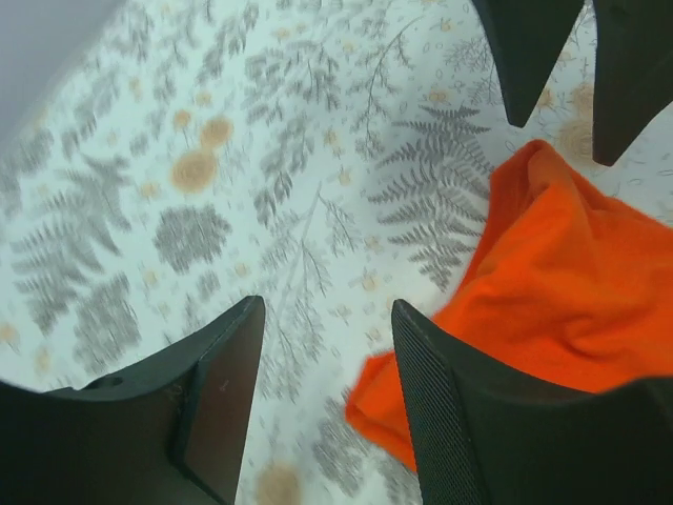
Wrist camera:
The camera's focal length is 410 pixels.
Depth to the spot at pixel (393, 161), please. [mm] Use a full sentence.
The distance between the lens and the spot at pixel (393, 161) is 328 mm.
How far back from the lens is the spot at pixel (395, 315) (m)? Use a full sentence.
From where the picture was taken, the spot at pixel (395, 315) is about 0.136 m away.
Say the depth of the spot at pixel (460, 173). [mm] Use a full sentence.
From where the picture was taken, the spot at pixel (460, 173) is about 317 mm away.
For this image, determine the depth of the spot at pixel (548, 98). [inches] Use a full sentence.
The range from the camera to the spot at pixel (548, 98) is 13.1 in.
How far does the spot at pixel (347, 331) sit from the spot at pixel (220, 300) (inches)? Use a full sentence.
distance from the spot at pixel (220, 300) to the spot at pixel (347, 331) is roughly 3.8 in
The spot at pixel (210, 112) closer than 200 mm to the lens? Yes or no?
No
